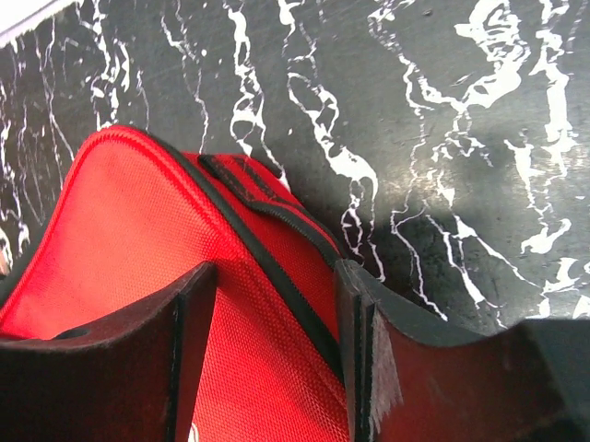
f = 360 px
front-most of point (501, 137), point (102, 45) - Point (501, 137)
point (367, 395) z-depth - 0.09 meters
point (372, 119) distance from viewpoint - 0.20 meters
